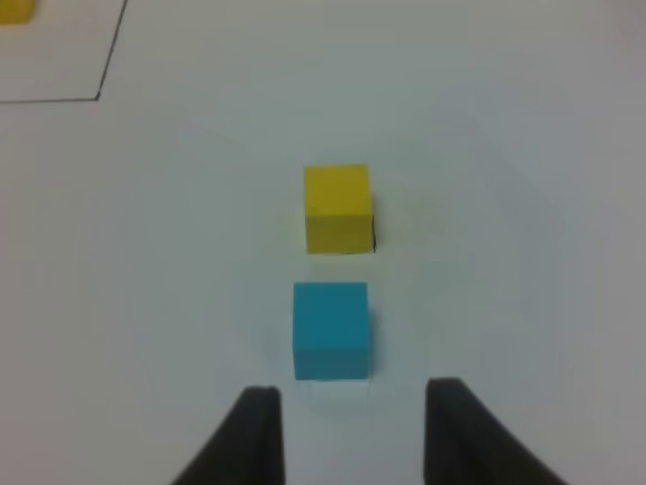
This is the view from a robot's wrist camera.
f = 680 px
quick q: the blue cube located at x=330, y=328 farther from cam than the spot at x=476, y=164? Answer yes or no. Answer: No
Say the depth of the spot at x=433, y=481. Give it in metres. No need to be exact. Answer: Close to 0.11 metres.
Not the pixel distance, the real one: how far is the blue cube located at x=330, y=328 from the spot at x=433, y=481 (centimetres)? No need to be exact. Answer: I'd say 26 centimetres.
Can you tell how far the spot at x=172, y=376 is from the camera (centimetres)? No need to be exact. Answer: About 39 centimetres.
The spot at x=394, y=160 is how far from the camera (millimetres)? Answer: Roughly 491 millimetres.
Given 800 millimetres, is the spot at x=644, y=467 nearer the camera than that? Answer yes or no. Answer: Yes
